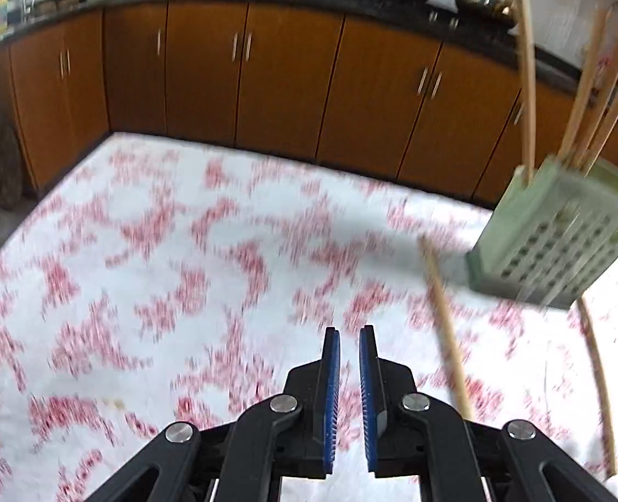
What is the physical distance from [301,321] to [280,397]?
15.2cm

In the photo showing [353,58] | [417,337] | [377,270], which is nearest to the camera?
[417,337]

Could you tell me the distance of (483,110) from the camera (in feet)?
3.772

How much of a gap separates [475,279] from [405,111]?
114.4cm

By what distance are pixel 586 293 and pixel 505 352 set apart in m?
0.178

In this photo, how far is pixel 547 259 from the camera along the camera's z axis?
229 millimetres

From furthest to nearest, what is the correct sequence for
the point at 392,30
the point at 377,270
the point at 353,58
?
the point at 353,58, the point at 392,30, the point at 377,270

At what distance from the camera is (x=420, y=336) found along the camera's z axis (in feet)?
0.770

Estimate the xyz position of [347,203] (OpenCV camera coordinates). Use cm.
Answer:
(3.7, -4.7, 32.8)

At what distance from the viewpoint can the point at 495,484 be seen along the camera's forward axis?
5.6 cm

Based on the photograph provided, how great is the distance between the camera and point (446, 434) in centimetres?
6.3

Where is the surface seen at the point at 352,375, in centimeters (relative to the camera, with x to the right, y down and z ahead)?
(2.6, 8.0, 20.7)

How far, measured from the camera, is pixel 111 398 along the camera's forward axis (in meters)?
0.169

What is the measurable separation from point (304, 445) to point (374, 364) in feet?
0.111

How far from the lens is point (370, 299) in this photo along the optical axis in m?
0.253

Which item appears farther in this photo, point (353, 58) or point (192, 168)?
point (353, 58)

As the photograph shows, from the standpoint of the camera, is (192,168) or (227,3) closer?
(192,168)

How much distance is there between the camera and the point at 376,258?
285mm

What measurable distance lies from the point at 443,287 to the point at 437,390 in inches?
3.89

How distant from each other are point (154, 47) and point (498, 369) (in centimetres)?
160.5

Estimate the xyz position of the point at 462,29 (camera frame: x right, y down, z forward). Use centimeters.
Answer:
(60.6, -92.8, 108.3)

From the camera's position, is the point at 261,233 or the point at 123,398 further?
the point at 261,233

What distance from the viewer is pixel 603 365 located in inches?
8.78
